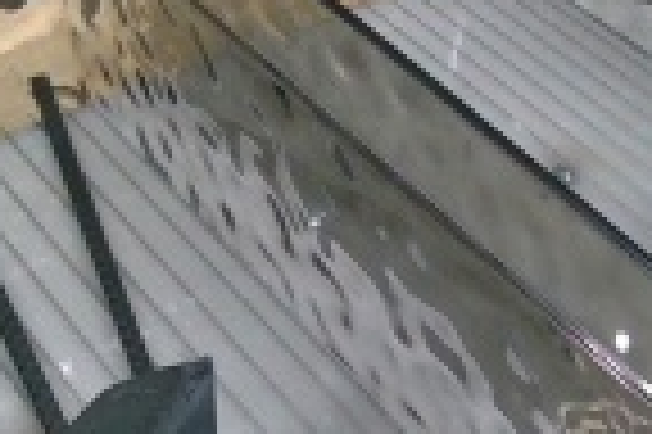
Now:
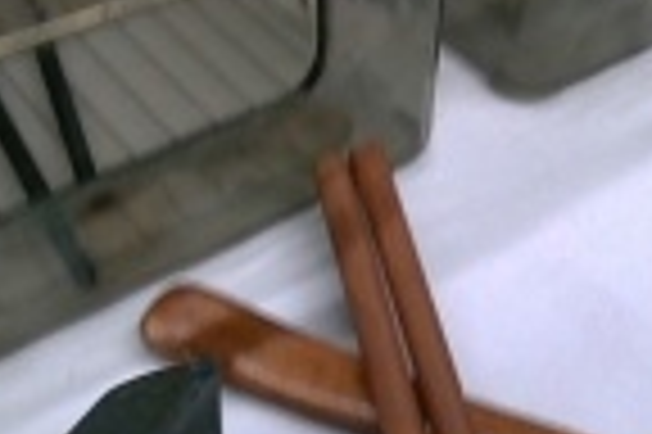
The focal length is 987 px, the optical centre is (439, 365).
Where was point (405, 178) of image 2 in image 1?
out of view
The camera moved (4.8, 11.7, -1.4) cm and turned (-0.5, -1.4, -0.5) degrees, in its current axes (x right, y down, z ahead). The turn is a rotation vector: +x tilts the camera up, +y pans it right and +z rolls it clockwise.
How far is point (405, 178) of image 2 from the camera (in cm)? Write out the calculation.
Match in image 1: out of view, so can't triangulate
Estimated depth: about 22.3 cm
